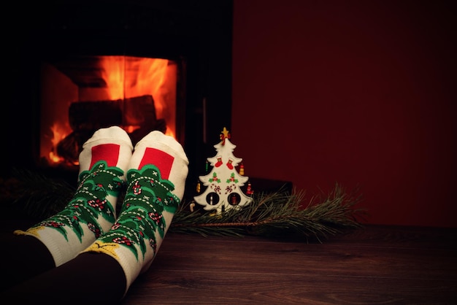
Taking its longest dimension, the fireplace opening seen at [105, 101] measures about 0.45 m.
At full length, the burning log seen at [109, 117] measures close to 0.31 m.
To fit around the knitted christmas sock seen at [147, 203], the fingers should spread 0.09 m.
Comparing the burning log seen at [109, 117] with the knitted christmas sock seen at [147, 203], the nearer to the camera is the knitted christmas sock.
